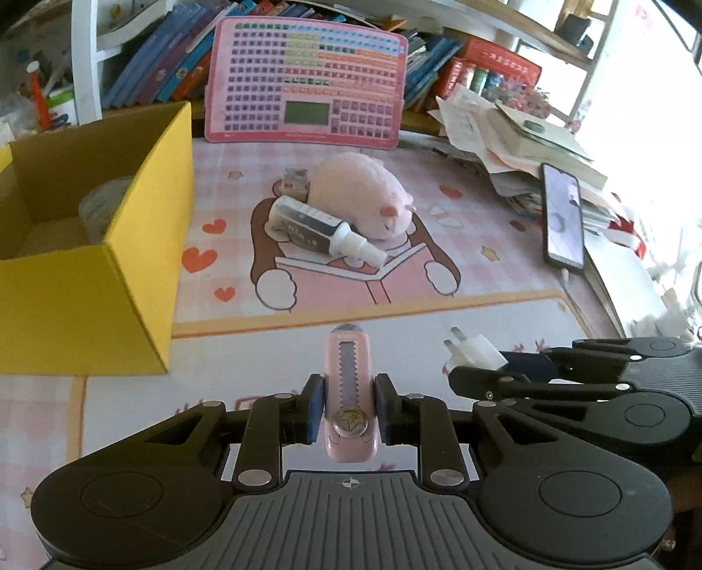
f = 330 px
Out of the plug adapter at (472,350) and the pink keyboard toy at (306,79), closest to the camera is the plug adapter.
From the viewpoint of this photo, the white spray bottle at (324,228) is eleven inches away.
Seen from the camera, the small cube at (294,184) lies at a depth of fourteen inches.
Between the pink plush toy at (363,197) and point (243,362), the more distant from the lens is the pink plush toy at (363,197).
